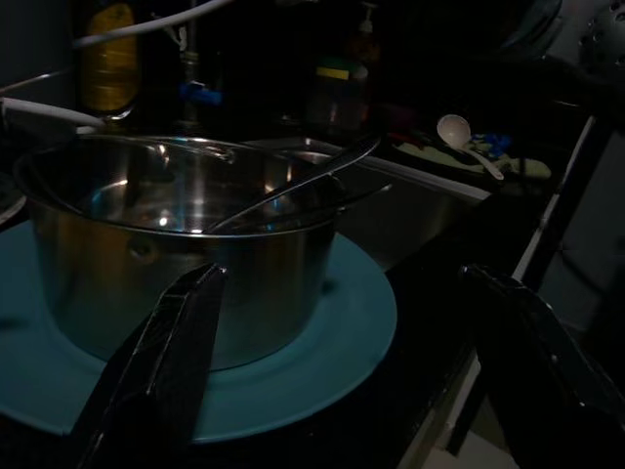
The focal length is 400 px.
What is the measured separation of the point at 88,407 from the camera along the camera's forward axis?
2.51 inches

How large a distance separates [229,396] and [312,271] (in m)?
0.065

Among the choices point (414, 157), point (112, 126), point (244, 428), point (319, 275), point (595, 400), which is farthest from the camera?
point (414, 157)

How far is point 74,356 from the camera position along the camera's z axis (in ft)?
0.535

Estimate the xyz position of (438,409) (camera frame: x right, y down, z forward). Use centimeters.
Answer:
(5.8, 8.9, 18.7)

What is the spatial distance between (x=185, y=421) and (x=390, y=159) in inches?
25.86

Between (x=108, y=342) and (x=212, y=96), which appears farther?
(x=212, y=96)

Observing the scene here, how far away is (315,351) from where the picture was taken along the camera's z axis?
0.188m

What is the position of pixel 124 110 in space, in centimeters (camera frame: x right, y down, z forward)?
(-27.5, -16.0, 55.3)

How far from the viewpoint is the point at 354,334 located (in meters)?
0.201

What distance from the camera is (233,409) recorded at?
148 millimetres

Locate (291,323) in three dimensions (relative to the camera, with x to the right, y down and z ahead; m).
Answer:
(-0.013, 0.048, 0.188)

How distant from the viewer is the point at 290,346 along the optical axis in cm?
19.1

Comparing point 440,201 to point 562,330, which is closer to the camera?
point 562,330

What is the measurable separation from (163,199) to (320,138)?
1.884 feet

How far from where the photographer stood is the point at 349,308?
0.725 ft

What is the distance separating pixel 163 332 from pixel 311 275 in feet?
0.372

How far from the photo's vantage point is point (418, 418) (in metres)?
0.169

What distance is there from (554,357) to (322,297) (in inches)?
6.50

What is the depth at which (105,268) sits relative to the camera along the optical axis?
147mm

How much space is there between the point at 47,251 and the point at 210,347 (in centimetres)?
11.1

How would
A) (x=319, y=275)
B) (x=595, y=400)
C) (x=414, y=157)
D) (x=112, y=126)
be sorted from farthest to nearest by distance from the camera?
(x=414, y=157) > (x=112, y=126) > (x=319, y=275) > (x=595, y=400)

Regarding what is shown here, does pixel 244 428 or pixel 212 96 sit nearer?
pixel 244 428
